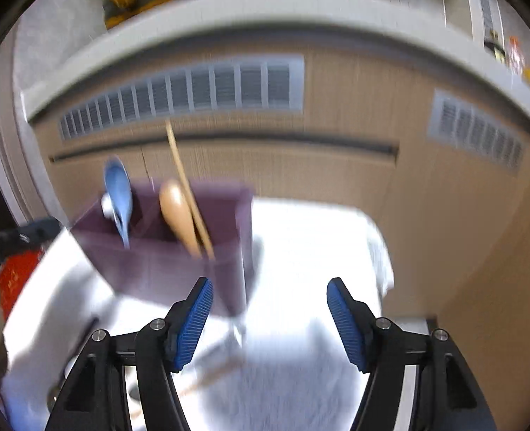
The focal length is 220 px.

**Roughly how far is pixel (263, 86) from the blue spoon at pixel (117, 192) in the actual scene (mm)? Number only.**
227

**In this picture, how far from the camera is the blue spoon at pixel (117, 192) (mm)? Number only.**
198

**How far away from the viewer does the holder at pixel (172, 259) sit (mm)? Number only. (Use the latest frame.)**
143

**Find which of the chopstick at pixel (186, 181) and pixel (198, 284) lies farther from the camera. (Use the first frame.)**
chopstick at pixel (186, 181)

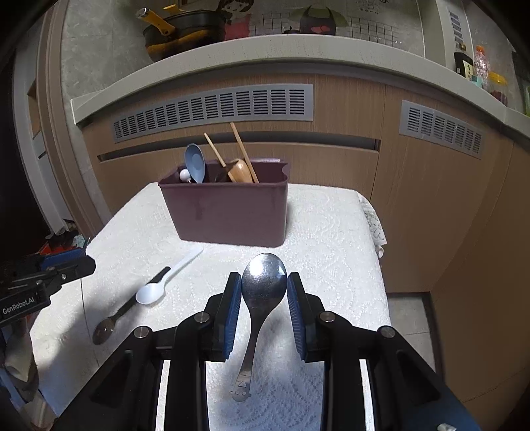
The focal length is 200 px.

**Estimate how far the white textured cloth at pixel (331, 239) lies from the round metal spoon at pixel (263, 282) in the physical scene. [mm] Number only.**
210

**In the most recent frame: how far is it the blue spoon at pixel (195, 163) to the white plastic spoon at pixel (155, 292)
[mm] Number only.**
208

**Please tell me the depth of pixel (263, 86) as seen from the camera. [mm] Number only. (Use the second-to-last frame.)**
259

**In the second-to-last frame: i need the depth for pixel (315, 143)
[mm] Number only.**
305

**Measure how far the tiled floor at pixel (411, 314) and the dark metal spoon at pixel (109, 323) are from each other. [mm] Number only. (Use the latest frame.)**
992

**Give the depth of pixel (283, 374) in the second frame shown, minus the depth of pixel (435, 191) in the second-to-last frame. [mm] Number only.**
-130

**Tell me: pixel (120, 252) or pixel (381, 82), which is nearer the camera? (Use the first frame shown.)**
pixel (120, 252)

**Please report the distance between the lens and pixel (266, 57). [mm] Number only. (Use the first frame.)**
233

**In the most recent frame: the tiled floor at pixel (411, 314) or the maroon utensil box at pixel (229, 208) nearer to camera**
maroon utensil box

